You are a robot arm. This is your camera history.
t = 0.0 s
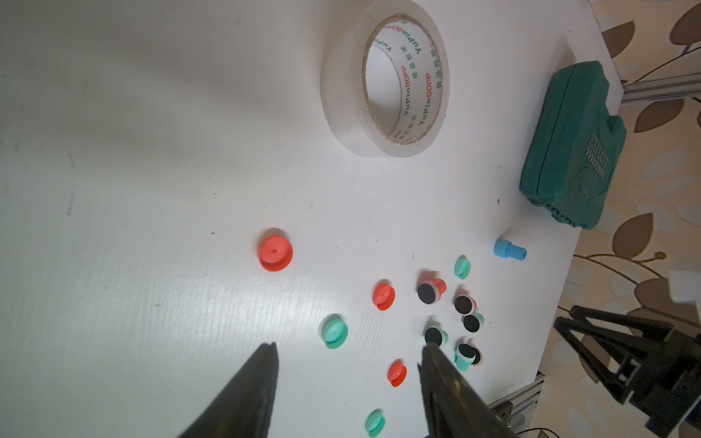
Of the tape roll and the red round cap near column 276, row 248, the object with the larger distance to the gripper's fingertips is the tape roll.
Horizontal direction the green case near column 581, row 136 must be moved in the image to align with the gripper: left.
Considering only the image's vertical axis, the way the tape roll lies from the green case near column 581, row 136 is up.
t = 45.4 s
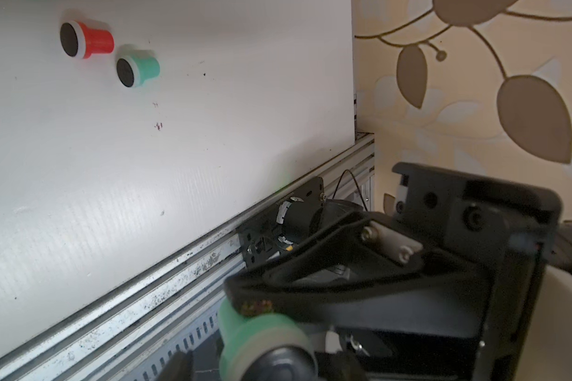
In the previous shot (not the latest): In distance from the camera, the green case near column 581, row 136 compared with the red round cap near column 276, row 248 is farther.
